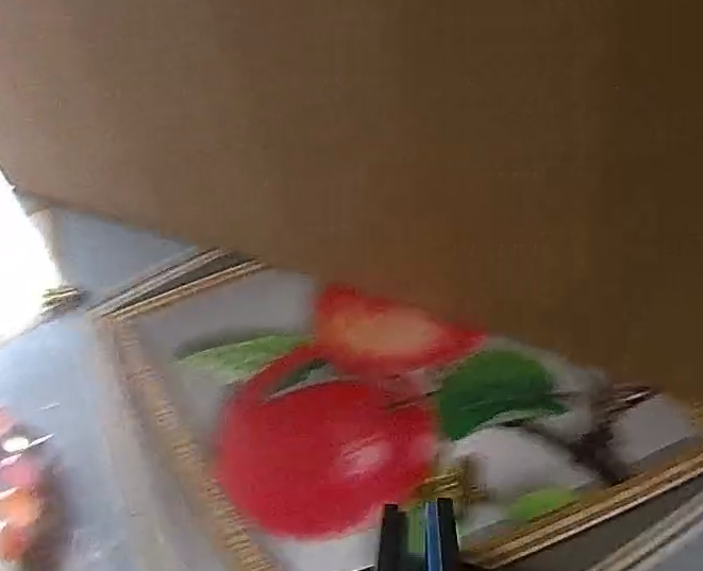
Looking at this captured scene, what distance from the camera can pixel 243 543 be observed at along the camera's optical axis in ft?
0.432

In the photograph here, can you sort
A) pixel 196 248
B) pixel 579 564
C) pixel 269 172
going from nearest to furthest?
pixel 579 564
pixel 269 172
pixel 196 248

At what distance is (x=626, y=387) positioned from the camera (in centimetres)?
14.2

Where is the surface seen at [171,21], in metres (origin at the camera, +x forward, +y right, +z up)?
(0.129, -0.039, 0.057)

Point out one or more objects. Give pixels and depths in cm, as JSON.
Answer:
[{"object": "box", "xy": [509, 94], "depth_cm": 10.5}]

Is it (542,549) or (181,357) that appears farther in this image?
(181,357)

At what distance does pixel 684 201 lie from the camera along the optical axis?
101mm

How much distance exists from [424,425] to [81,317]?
10.9 cm

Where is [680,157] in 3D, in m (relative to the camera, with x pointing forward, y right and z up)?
(0.095, 0.052, 0.022)

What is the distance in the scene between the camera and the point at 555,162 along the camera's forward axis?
110 mm

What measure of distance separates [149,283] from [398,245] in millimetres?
82

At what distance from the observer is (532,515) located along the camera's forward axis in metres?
0.126

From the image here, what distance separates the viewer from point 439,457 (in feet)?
0.453

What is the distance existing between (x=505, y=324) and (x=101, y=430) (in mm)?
105

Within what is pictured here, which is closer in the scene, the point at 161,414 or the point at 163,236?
the point at 161,414

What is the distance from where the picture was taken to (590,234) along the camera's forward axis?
118mm

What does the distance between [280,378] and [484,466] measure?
5.4 centimetres

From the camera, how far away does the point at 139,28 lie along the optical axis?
0.135 meters
